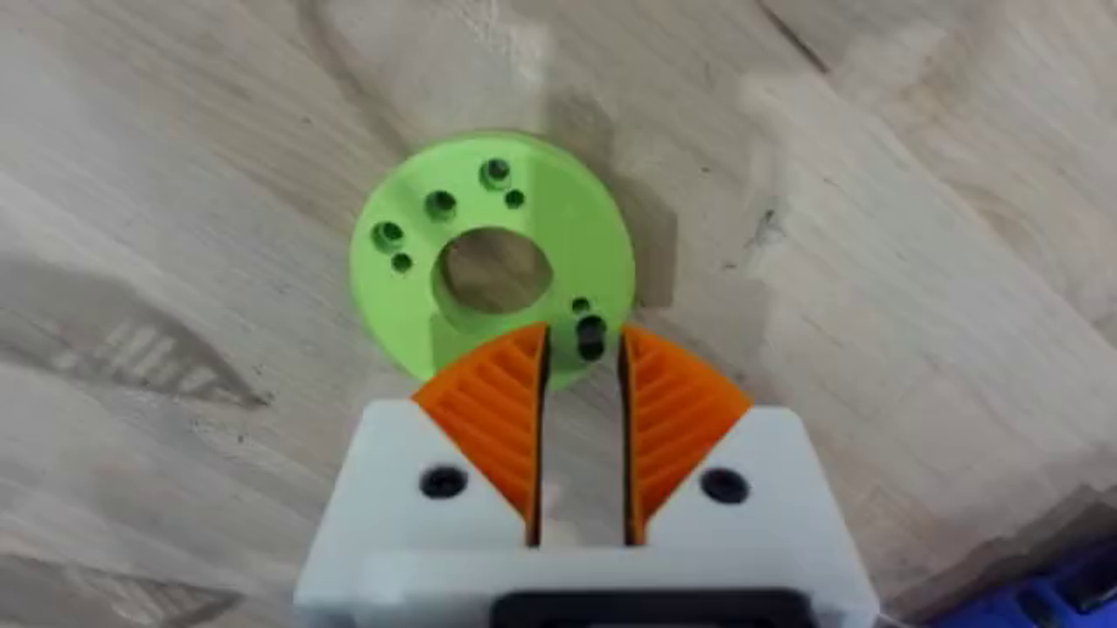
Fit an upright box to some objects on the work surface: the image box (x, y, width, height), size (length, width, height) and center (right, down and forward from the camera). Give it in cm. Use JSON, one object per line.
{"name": "green plastic disc", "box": [351, 133, 284, 254], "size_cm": [7.2, 5.8, 5.5], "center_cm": [-1.7, -2.0, 18.2]}

